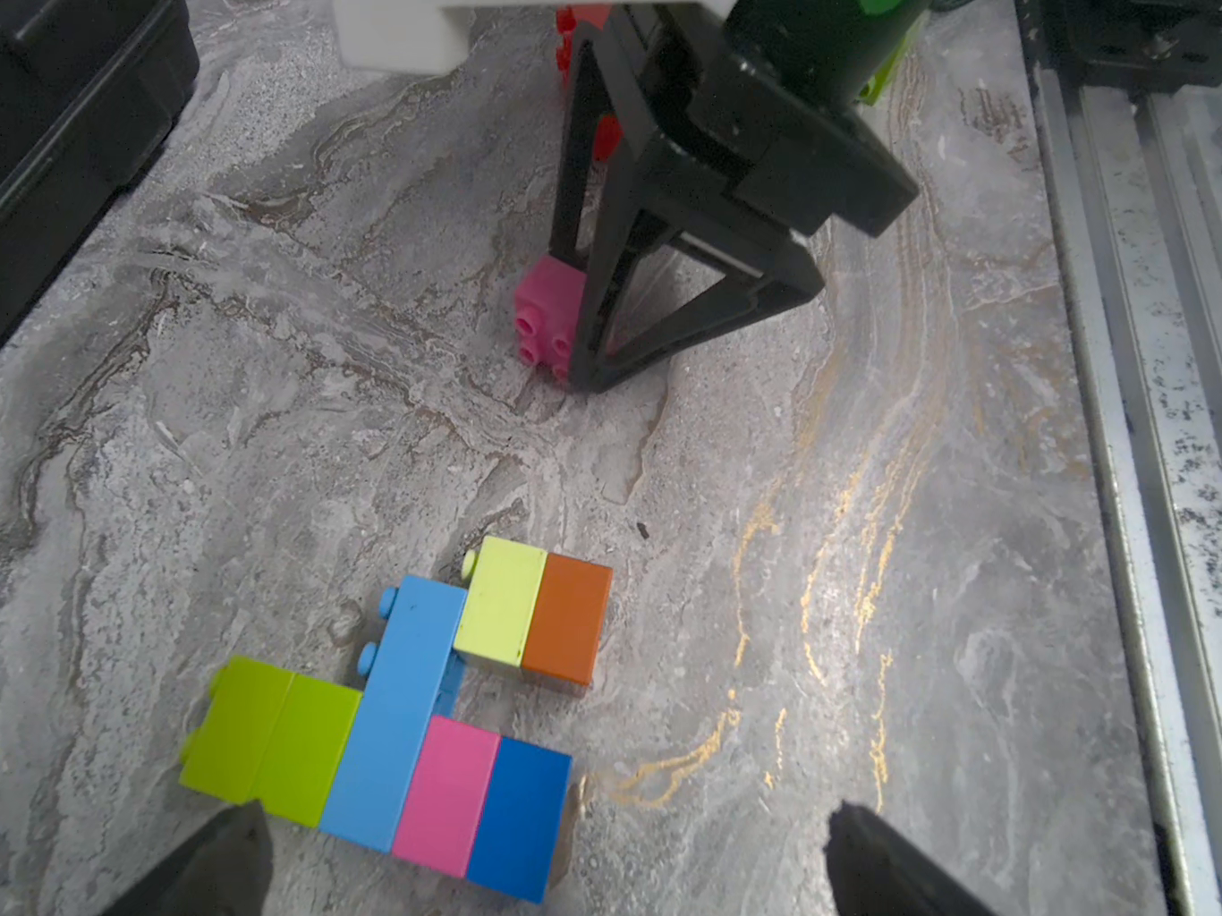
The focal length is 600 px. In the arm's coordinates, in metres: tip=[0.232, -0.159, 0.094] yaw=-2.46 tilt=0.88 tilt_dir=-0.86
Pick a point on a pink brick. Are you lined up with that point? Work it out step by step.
Pink brick: at (455, 762)
Spot straight below the gripper: (556, 822)
Error right in the picture ≈ -0.026 m
Error up in the picture ≈ 0.013 m
Picture right, in the arm's axes = (cos(yaw), sin(yaw)) = (cos(-2.46), sin(-2.46)) = (-0.777, -0.630)
Picture up, in the arm's axes = (-sin(yaw), cos(yaw)) = (0.630, -0.777)
Move = error right × picture right + error up × picture up = -0.026 × (-0.777, -0.630) + 0.013 × (0.630, -0.777) = (0.028, 0.006) m
Target = tip + move = (0.232, -0.159) + (0.028, 0.006) = (0.260, -0.153) m
Distance to move = √(0.028² + 0.006²) = 0.029 m
Lined up (within 0.02 m)? 0.029 ≥ 0.02, so no
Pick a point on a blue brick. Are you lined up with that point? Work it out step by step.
Blue brick: at (366, 803)
Spot straight below the gripper: (556, 822)
Error right in the picture ≈ -0.048 m
Error up in the picture ≈ 0.004 m
Picture right, in the arm's axes = (cos(yaw), sin(yaw)) = (cos(-2.46), sin(-2.46)) = (-0.777, -0.630)
Picture up, in the arm's axes = (-sin(yaw), cos(yaw)) = (0.630, -0.777)
Move = error right × picture right + error up × picture up = -0.048 × (-0.777, -0.630) + 0.004 × (0.630, -0.777) = (0.040, 0.027) m
Target = tip + move = (0.232, -0.159) + (0.040, 0.027) = (0.272, -0.132) m
Distance to move = √(0.040² + 0.027²) = 0.048 m
Lined up (within 0.02 m)? 0.048 ≥ 0.02, so no
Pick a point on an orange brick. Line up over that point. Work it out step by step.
Orange brick: at (569, 616)
Spot straight below the gripper: (556, 822)
Error right in the picture ≈ 0.004 m
Error up in the picture ≈ 0.047 m
Picture right, in the arm's axes = (cos(yaw), sin(yaw)) = (cos(-2.46), sin(-2.46)) = (-0.777, -0.630)
Picture up, in the arm's axes = (-sin(yaw), cos(yaw)) = (0.630, -0.777)
Move = error right × picture right + error up × picture up = 0.004 × (-0.777, -0.630) + 0.047 × (0.630, -0.777) = (0.027, -0.039) m
Target = tip + move = (0.232, -0.159) + (0.027, -0.039) = (0.259, -0.198) m
Distance to move = √(0.027² + (-0.039)²) = 0.047 m
Lined up already (within 0.02 m)? 0.047 ≥ 0.02, so no
